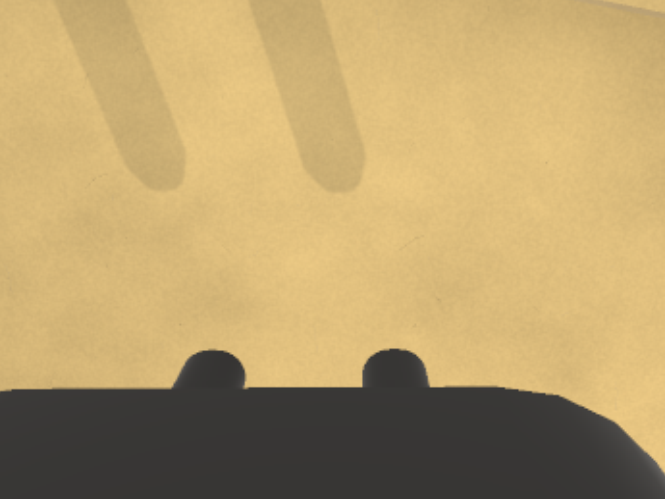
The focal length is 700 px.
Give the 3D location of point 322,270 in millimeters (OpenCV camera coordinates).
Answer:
(-2, 4, 150)

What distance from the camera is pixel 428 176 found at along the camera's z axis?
14.3 centimetres

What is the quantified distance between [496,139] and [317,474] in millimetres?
99

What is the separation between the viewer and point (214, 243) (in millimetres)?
149

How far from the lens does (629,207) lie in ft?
0.470

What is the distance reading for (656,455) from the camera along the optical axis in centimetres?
15.9

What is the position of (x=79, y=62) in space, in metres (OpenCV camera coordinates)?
(-0.050, -0.037, 0.139)

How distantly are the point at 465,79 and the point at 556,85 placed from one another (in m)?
0.018

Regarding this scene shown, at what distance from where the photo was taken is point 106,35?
5.40 inches

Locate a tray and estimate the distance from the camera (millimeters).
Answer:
[330,195], 145 millimeters

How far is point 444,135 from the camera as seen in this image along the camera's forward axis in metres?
0.140

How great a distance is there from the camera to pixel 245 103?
0.460 ft

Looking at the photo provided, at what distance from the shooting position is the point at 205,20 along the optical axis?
136 millimetres
